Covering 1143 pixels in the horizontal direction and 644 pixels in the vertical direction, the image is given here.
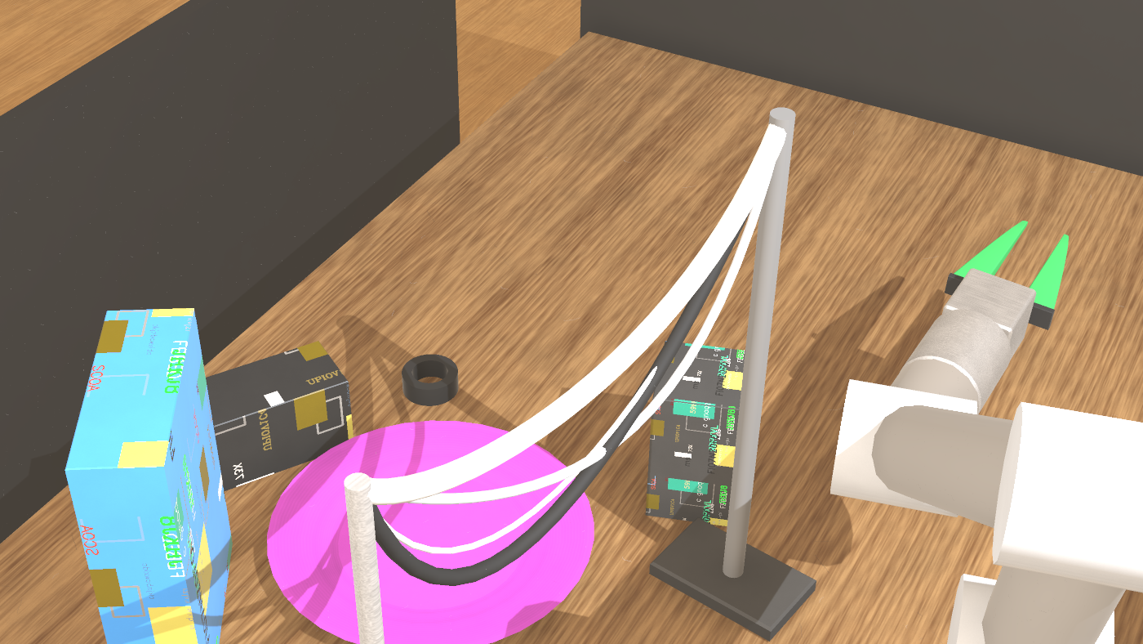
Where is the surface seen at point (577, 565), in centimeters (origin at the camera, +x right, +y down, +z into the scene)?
(0.5, 19.0, 124.9)

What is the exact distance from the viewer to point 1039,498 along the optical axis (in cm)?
78.1

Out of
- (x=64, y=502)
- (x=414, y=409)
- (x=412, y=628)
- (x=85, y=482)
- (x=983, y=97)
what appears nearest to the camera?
(x=85, y=482)

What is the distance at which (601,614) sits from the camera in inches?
48.43

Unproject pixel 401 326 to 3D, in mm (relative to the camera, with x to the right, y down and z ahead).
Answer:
(-161, 4, 1513)

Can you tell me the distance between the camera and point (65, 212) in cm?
154.2

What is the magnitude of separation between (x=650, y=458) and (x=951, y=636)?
319 millimetres

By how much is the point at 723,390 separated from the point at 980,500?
1.199 ft

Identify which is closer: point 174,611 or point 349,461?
point 174,611

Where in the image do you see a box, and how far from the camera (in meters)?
(151, 483), 1.015 meters

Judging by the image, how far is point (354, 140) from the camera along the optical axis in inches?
77.76

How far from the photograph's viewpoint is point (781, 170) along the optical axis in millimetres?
1015

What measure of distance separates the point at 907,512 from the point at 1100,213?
0.53 m

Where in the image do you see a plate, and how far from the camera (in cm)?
[406,600], 123.3 cm

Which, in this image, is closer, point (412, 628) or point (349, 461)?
point (412, 628)

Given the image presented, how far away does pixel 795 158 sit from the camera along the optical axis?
5.779ft

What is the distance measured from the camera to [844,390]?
144.7cm

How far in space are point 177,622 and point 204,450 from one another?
0.430 feet

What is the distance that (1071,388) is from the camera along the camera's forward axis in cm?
145.4
